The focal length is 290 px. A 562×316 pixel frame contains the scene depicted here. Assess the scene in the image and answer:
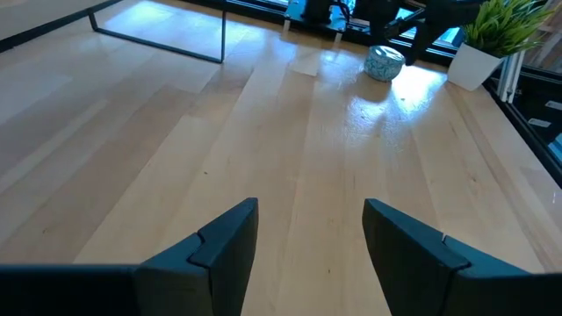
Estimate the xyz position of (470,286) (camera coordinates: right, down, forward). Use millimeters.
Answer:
(35, 23, 53)

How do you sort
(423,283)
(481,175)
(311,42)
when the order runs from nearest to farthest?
(423,283) < (481,175) < (311,42)

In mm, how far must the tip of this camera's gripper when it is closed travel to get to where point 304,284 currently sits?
125

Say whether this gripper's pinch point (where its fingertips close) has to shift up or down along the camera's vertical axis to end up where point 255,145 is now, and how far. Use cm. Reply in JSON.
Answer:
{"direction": "up", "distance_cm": 3.6}

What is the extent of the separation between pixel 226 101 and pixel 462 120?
0.36 metres

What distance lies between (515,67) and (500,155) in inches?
9.43

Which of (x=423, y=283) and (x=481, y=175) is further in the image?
(x=481, y=175)

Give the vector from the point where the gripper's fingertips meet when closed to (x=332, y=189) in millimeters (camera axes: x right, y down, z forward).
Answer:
(39, 9, 176)

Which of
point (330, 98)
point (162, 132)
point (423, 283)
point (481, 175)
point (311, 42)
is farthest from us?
point (311, 42)

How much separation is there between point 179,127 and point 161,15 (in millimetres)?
338

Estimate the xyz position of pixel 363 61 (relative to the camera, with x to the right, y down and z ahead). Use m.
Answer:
(0.152, -0.190, 0.538)

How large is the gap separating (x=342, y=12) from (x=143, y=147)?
19.88 inches

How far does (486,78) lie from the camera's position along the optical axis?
51.0 cm

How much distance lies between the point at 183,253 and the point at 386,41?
2.050 feet

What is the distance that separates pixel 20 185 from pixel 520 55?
72.1 cm

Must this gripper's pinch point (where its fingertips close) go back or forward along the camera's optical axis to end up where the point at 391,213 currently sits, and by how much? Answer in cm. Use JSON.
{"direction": "back", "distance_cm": 2.1}

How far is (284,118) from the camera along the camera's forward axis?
35.9cm

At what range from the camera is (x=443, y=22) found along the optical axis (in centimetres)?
38.9

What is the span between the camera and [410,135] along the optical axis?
0.38 meters

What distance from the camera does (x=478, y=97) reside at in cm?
51.5

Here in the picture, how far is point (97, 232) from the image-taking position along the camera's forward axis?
0.21 meters

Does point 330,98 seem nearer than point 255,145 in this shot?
No

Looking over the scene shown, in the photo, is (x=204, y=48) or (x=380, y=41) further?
(x=380, y=41)

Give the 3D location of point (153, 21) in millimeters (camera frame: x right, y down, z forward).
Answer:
(-231, -247, 498)

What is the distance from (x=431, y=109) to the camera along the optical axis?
44.9 cm

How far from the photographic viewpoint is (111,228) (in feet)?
0.70

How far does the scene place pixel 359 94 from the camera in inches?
17.29
